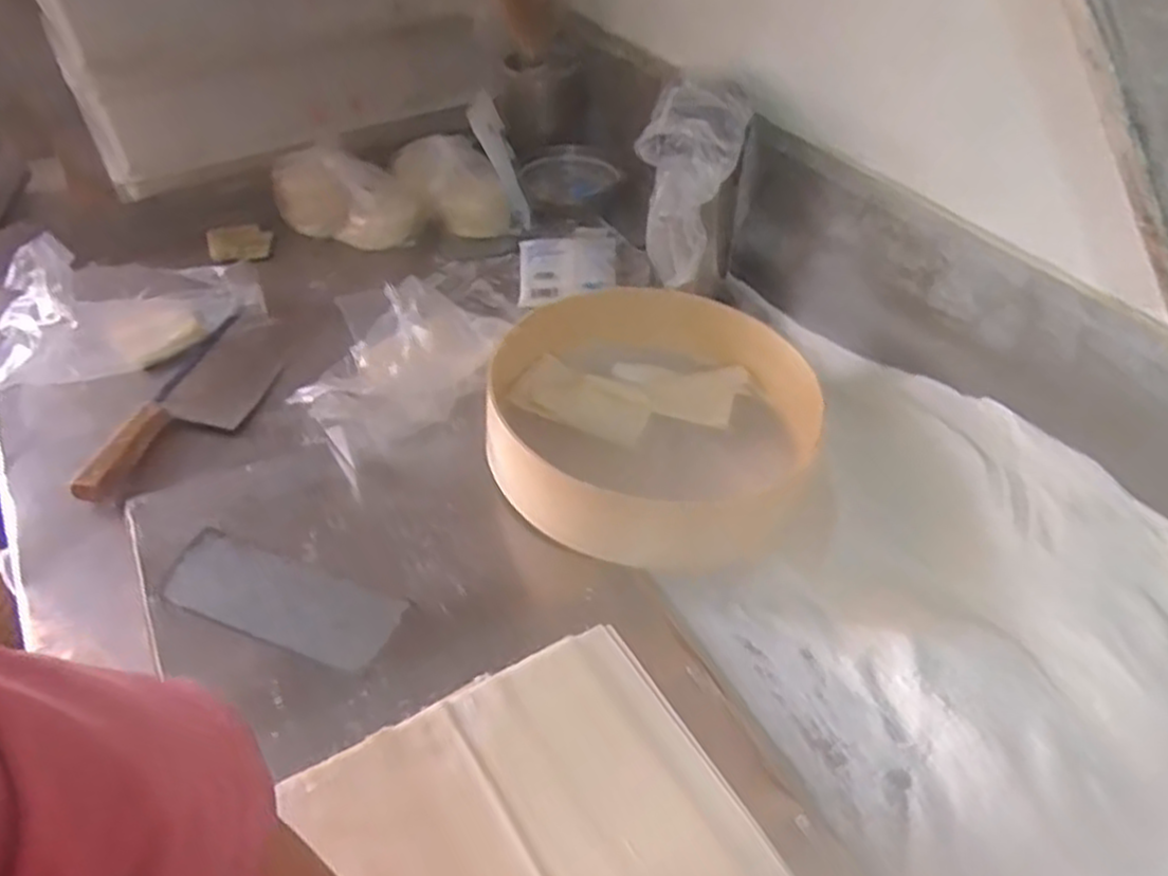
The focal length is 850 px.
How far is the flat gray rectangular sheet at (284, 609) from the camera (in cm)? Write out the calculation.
Opposite edges: (177, 563), (387, 641)
Real size ≈ 16.7 cm
Size in the image = √((387 - 177)² + (641 - 563)²) = 224 px
Depth = focal length · real size / size in the image = 850 · 16.7 / 224 = 63.4 cm
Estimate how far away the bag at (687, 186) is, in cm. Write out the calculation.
Opposite edges: (689, 79), (699, 294)
Real size ≈ 20.6 cm
Size in the image = √((699 - 689)² + (294 - 79)²) = 215 px
Depth = focal length · real size / size in the image = 850 · 20.6 / 215 = 81.4 cm
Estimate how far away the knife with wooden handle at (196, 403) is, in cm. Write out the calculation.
Opposite edges: (95, 502), (278, 320)
Real size ≈ 24.7 cm
Size in the image = √((278 - 95)² + (502 - 320)²) = 258 px
Depth = focal length · real size / size in the image = 850 · 24.7 / 258 = 81.4 cm
